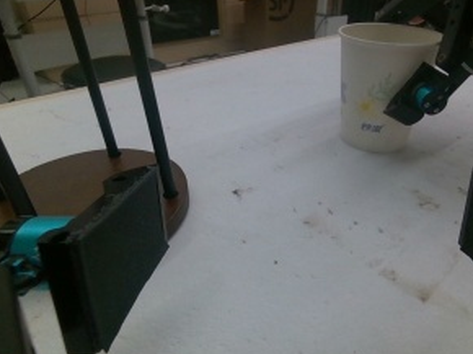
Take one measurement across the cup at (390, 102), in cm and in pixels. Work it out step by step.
Physical span: about 9.8 cm
Endpoints: (390, 25), (390, 150)
Span in pixels = 150 - 25 = 125 px
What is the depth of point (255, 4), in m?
2.487
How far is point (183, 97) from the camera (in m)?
0.351
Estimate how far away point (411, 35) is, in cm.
26.7
